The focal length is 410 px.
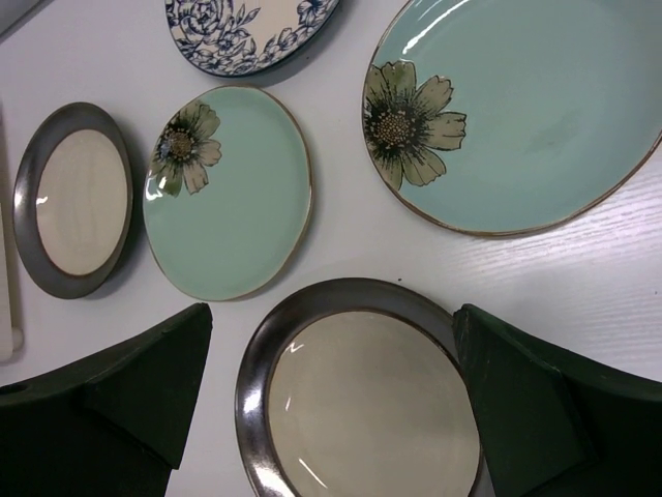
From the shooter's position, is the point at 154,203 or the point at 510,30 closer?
the point at 510,30

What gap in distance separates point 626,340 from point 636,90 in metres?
0.155

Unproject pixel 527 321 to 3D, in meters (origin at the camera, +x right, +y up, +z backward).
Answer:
(0.129, -0.046, -0.276)

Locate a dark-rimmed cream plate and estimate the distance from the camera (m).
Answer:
[362,405], 0.323 m

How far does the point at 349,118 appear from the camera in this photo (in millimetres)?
340

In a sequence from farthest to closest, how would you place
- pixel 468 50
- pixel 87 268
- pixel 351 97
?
pixel 87 268, pixel 351 97, pixel 468 50

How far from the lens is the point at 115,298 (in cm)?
45.8

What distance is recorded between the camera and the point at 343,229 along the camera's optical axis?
33.8cm

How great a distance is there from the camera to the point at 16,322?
53.8cm

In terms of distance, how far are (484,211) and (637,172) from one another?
3.69 inches

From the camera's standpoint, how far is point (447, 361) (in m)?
0.288

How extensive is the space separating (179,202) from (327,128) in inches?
6.78

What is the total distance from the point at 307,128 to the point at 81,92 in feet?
1.106

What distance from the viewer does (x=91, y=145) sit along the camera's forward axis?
0.468 metres

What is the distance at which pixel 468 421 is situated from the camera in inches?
11.21

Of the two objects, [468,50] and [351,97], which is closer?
[468,50]

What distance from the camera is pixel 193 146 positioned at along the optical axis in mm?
404

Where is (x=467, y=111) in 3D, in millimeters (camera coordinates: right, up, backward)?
(93, 104, -295)
